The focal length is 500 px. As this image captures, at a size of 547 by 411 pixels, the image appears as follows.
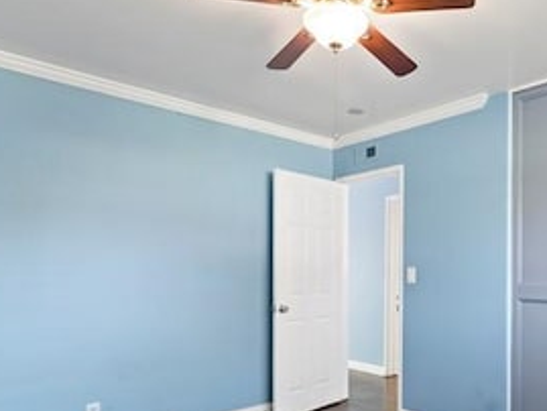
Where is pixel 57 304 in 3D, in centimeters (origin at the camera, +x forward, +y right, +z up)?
(342, -124, -64)

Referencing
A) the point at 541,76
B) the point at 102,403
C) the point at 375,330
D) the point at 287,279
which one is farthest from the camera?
the point at 375,330

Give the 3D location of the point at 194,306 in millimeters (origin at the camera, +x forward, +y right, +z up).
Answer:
(3896, -527, -774)

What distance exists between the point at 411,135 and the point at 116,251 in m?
2.31

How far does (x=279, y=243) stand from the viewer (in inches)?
164

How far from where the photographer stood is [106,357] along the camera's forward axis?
3524mm

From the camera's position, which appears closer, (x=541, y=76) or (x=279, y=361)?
(x=541, y=76)

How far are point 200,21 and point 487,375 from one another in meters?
2.75

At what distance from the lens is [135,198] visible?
374 centimetres

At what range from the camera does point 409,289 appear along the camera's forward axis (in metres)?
3.81

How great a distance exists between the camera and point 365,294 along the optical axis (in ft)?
19.4

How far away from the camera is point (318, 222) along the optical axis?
14.5 ft

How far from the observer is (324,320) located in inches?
172

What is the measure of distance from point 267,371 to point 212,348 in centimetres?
53

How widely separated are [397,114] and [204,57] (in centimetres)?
156

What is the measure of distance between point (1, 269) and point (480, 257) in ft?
9.63

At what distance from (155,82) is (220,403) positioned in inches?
92.3

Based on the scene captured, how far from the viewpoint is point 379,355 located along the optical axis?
18.3 ft

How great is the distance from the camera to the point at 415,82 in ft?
10.7

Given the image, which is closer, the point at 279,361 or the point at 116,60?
the point at 116,60

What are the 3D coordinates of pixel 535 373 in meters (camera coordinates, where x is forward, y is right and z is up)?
(2.82, 1.69, -1.08)

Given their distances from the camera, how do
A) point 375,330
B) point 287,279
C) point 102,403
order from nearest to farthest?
point 102,403 → point 287,279 → point 375,330

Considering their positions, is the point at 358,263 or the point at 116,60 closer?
the point at 116,60
